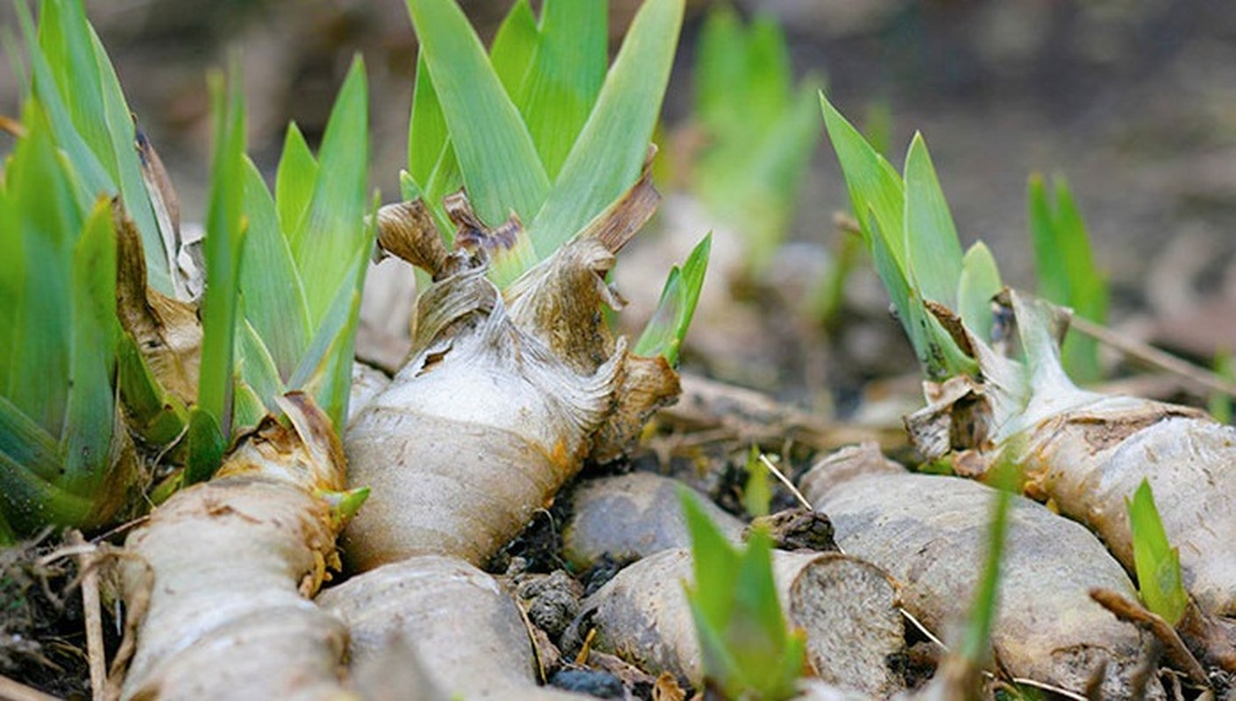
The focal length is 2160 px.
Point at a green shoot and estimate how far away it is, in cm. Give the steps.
Pixel: (220, 282)
Edge pixels: (209, 475), (231, 81)
Size in pixels = √((231 − 209)² + (475 − 81)²) = 395 px
Physical size ≈ 6.0 cm
Distance from the camera = focal length × physical size ÷ size in pixels = 2160 × 6.0 ÷ 395 = 32.8 cm
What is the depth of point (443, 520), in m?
0.354
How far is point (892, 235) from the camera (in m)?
0.400
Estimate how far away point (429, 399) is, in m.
0.367
